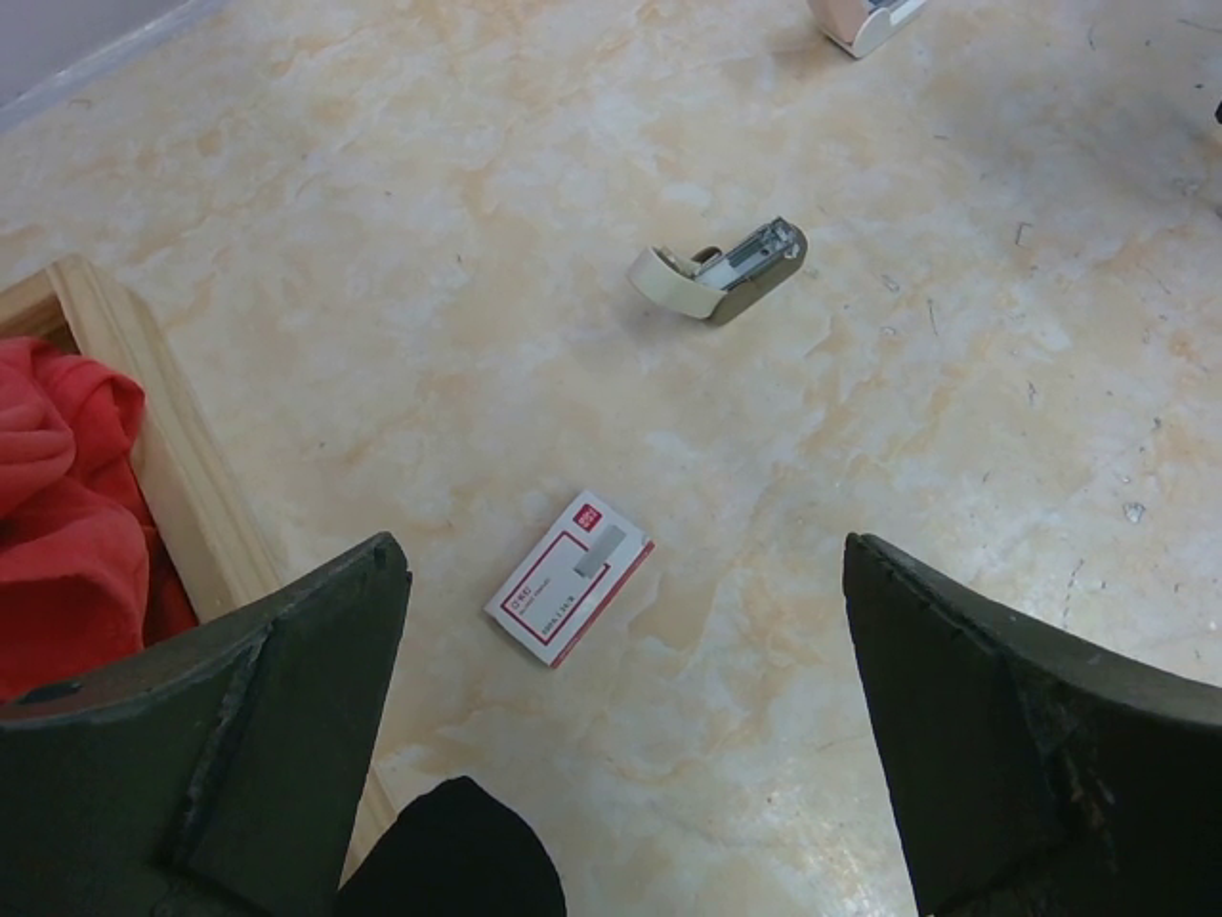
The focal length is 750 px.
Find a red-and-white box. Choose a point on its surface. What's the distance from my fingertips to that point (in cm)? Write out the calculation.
Where the fingertips would meet: pixel (625, 556), depth ≈ 14.9 cm
Red-and-white box: pixel (587, 554), depth ≈ 31.9 cm
Ahead = object depth - fingertip depth = 31.9 - 14.9 = 17.0 cm
Right of the fingertips ≈ -1.5 cm
Down from the fingertips ≈ 2.1 cm
Distance = √(ahead² + right² + down²) = √(17.0² + (-1.5)² + 2.1²) = 17.2 cm
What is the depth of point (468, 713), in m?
0.315
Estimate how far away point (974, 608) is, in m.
0.103
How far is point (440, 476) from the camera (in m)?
0.349
